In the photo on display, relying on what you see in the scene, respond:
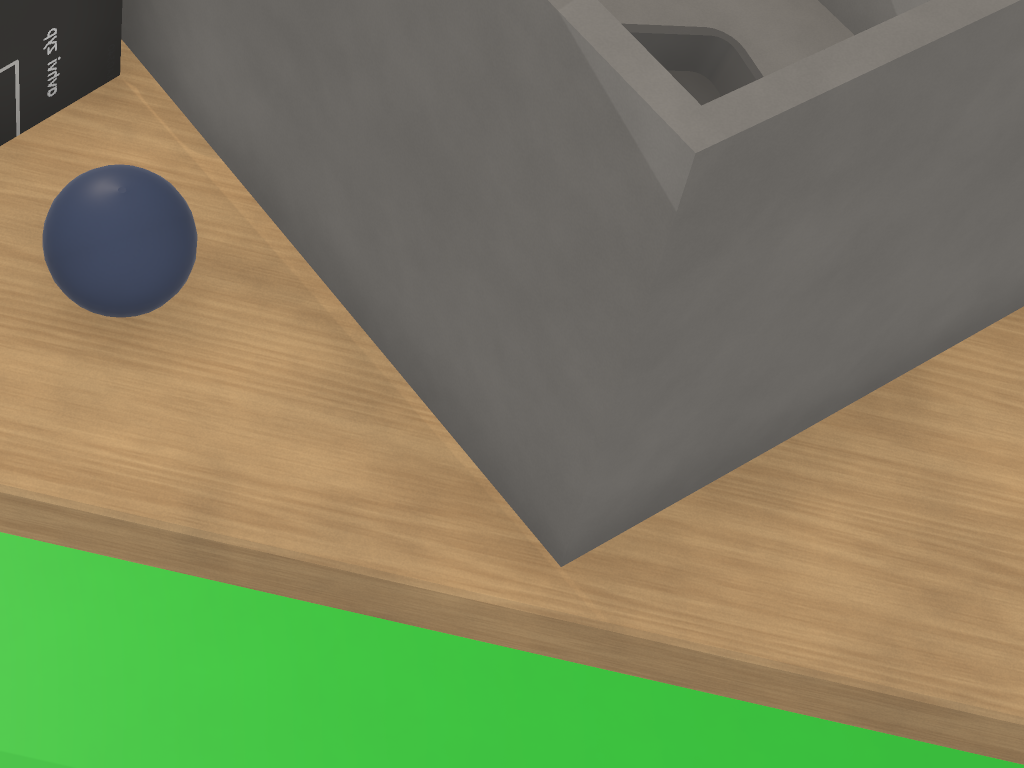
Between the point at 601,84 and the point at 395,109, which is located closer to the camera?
the point at 601,84

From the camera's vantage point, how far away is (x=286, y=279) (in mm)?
879

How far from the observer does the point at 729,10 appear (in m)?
1.008

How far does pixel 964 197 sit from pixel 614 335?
15.8 cm

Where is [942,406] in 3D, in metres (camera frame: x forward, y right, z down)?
(0.892, 0.170, 0.009)

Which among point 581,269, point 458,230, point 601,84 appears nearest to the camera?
point 601,84

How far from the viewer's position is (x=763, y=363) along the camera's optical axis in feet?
2.614

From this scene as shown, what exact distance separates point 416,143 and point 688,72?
0.228m

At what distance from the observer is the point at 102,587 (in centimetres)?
175.1

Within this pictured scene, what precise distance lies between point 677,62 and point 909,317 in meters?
0.174

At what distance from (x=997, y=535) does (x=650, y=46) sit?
0.251 m

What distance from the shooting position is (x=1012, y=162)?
80.6 cm

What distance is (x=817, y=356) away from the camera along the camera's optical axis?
0.825 meters

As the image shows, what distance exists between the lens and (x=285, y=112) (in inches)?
33.34

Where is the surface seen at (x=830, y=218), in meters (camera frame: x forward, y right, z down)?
(0.740, 0.104, -0.054)

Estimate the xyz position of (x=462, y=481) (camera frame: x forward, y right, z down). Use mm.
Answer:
(834, -18, 36)

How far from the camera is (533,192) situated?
0.726 metres

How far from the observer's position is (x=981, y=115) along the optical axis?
29.79 inches

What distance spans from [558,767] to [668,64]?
0.871 metres

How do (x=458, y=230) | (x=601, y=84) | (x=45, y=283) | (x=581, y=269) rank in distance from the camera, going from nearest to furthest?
(x=601, y=84) → (x=581, y=269) → (x=458, y=230) → (x=45, y=283)

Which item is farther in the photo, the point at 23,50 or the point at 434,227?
the point at 23,50

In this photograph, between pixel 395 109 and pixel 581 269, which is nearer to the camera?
pixel 581 269

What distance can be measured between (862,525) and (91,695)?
3.185 feet
